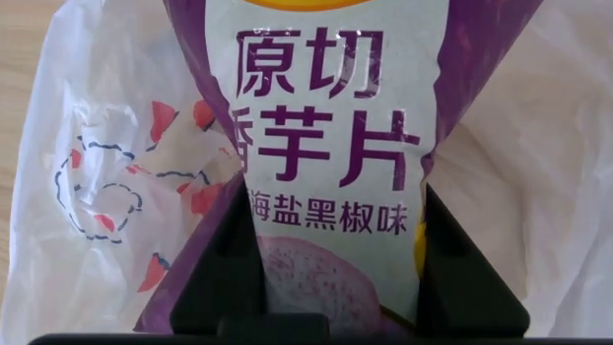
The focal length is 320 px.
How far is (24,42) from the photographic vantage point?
335mm

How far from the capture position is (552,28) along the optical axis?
0.157 m

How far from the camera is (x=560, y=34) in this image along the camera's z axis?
0.155 m

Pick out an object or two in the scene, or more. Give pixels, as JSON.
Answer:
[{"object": "printed white shopping bag", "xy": [102, 194]}, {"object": "chip bag", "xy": [328, 145]}]

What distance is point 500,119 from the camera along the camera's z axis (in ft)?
0.546

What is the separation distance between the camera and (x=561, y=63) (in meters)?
0.155

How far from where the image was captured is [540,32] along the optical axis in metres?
0.159

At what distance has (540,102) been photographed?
160mm
